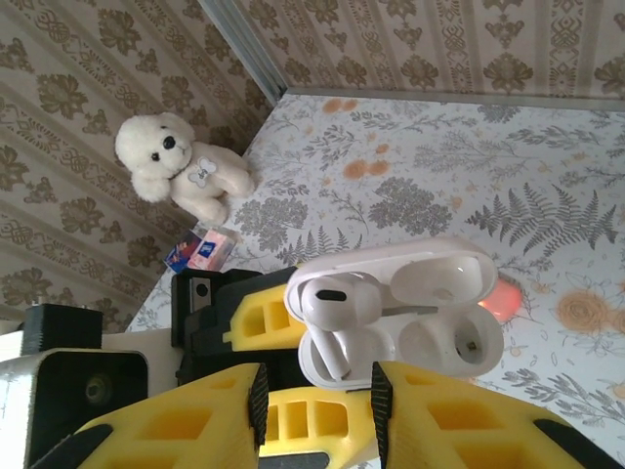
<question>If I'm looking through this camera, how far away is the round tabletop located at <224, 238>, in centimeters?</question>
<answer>not visible</answer>
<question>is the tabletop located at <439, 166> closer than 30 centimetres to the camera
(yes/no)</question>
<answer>no</answer>
